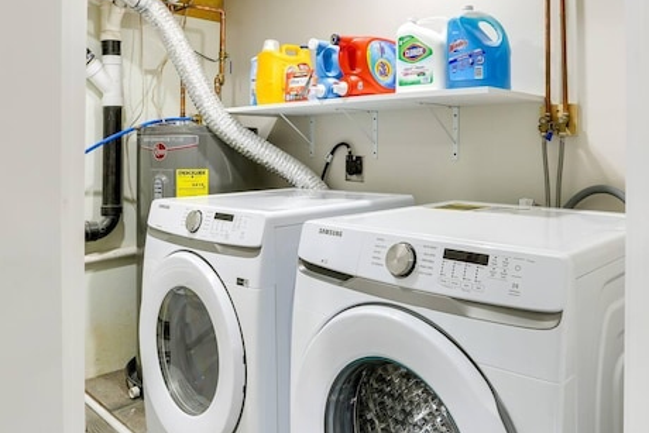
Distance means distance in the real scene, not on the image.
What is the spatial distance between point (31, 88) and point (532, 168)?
5.65 ft

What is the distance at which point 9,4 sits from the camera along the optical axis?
546mm

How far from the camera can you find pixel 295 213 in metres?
1.67

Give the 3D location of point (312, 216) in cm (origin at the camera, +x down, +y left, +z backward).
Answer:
(0, 4, -173)

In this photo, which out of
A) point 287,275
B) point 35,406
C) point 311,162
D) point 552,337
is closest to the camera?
point 35,406

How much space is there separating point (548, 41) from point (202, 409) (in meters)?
1.74

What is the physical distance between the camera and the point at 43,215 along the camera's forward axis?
1.99 feet

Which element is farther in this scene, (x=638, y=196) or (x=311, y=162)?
(x=311, y=162)

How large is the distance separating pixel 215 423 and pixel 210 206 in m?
0.69

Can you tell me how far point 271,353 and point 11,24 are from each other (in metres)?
1.22

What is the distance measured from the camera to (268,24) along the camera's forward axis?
2.95 m

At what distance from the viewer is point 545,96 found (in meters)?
1.83

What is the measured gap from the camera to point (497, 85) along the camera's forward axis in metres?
1.75

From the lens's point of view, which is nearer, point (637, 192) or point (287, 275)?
point (637, 192)

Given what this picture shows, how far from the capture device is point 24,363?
57 cm

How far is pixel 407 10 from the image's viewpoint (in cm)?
227

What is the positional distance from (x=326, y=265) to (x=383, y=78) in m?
1.00

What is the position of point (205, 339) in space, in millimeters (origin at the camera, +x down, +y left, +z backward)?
(422, 408, -1884)

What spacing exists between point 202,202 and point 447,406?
1.25 meters

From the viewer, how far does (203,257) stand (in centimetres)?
176

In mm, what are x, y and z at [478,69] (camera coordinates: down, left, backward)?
(-479, -505, -1715)

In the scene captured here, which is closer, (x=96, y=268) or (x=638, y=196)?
(x=638, y=196)

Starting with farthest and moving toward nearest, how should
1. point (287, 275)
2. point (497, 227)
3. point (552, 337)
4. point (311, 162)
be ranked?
1. point (311, 162)
2. point (287, 275)
3. point (497, 227)
4. point (552, 337)
